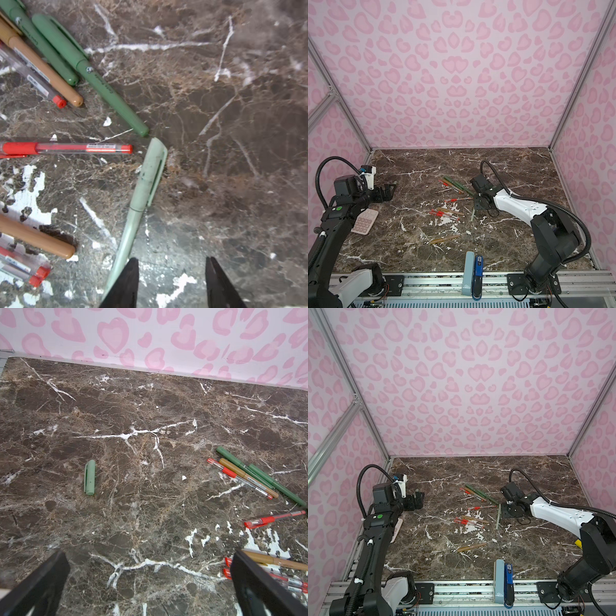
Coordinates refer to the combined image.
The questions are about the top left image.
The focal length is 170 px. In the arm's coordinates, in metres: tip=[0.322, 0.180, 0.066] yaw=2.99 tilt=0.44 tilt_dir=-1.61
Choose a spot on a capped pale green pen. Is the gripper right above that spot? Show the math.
Capped pale green pen: pixel (139, 210)
Going straight down, the gripper lands at: (179, 214)
Error right in the image: about -0.034 m
Error up in the image: about 0.006 m
Image right, in the arm's axes = (cos(yaw), sin(yaw)) = (cos(2.99), sin(2.99)) = (-0.989, 0.151)
Image up, in the arm's axes = (-sin(yaw), cos(yaw)) = (-0.151, -0.989)
Move = error right * image right + error up * image up = -0.034 * (-0.989, 0.151) + 0.006 * (-0.151, -0.989) = (0.033, -0.011) m
New position = tip + move = (0.322, 0.180) + (0.033, -0.011) = (0.355, 0.169) m
Length of the move = sqrt(0.033^2 + (-0.011)^2) = 0.035 m
Lined up (within 0.02 m)? 0.035 >= 0.02, so no
